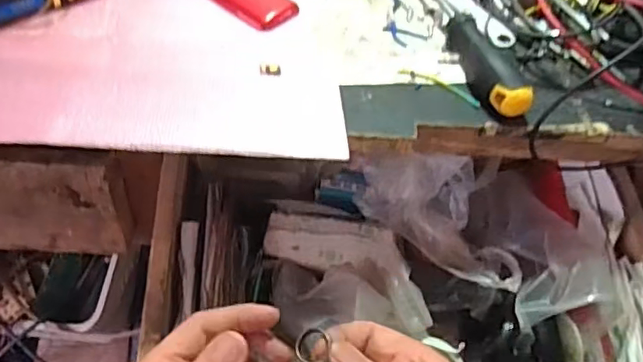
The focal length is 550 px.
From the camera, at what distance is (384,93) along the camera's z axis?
0.40 meters

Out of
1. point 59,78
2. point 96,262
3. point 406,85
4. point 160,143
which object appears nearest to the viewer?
point 160,143

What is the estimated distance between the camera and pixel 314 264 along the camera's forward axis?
466mm

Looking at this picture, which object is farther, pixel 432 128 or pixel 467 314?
pixel 467 314

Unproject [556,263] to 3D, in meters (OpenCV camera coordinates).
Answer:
(0.181, 0.064, 0.445)

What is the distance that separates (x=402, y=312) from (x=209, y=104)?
215mm

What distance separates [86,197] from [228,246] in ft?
0.42

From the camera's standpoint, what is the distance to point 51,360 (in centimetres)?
84.1

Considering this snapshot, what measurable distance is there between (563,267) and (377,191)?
15.4 cm

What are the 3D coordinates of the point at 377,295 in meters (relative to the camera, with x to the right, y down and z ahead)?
(0.043, 0.089, 0.437)

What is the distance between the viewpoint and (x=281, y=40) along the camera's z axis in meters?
0.42

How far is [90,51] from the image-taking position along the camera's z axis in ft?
1.26

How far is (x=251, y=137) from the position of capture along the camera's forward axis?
1.124 feet

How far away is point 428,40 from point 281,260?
21.8cm

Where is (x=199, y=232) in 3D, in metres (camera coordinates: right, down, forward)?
(-0.104, 0.044, 0.455)

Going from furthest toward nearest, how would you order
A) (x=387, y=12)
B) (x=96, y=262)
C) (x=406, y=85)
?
(x=96, y=262) > (x=387, y=12) > (x=406, y=85)

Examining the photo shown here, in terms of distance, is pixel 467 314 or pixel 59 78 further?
pixel 467 314

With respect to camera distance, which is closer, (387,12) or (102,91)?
(102,91)

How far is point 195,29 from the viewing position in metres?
0.42

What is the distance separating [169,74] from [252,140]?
87mm

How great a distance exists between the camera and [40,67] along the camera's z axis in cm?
36.3

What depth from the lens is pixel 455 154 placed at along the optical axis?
0.47 metres

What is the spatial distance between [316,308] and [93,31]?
27.8 cm
